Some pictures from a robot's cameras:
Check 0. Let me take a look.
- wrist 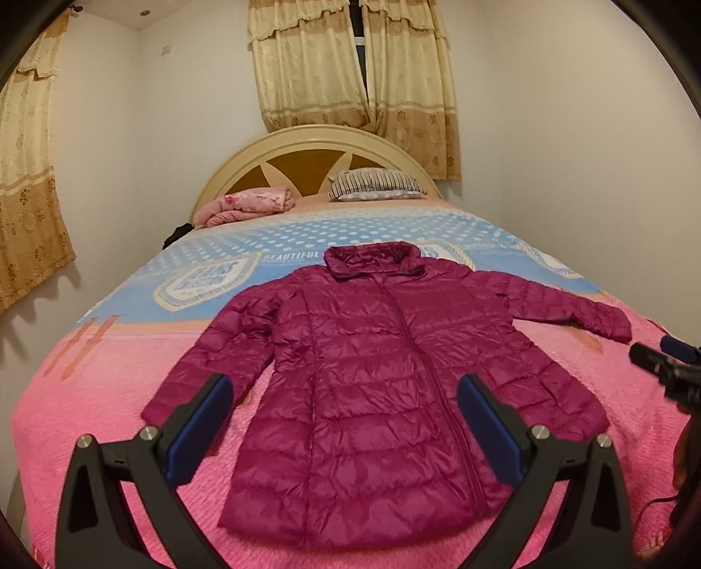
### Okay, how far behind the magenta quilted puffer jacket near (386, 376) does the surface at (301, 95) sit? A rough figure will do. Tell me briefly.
1.2 m.

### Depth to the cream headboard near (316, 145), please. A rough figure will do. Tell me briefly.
Maybe 1.7 m.

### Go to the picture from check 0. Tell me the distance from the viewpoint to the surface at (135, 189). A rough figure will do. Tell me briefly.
1.6 m.

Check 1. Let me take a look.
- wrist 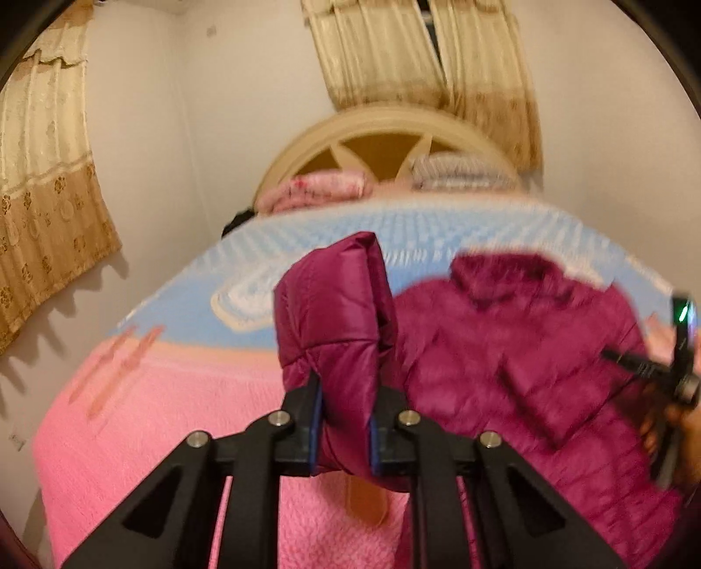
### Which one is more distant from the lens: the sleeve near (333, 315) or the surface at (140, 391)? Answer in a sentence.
The surface at (140, 391) is the more distant one.

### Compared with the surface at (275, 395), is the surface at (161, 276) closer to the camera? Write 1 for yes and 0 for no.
0

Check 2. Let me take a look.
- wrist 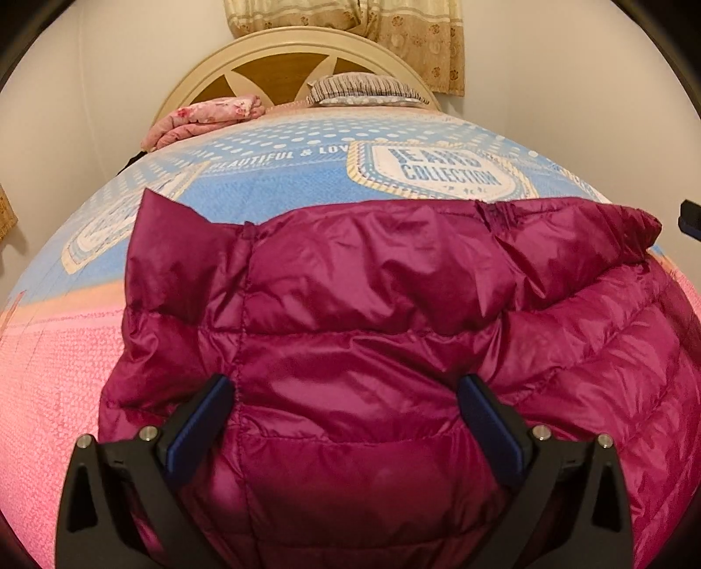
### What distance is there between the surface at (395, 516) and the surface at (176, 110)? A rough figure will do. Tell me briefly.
About 1.4 m apart.

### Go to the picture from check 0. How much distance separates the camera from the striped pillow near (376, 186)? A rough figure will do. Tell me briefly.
1.6 m from the camera.

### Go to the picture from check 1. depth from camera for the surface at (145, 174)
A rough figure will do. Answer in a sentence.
The camera is 1.3 m from the surface at (145, 174).

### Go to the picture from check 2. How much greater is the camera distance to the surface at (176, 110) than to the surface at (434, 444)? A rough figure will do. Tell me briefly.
About 0.7 m further away.

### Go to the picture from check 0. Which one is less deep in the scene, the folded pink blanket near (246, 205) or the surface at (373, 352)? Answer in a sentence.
The nearer one is the surface at (373, 352).

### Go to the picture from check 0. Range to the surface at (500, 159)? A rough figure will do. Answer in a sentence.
I'd estimate 1.7 m.

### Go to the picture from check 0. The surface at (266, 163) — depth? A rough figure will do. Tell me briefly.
About 1.7 m from the camera.

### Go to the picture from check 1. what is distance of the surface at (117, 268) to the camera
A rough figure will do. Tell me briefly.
Looks like 1.2 m.

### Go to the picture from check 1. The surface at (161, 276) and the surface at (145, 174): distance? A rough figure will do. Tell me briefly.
roughly 0.7 m

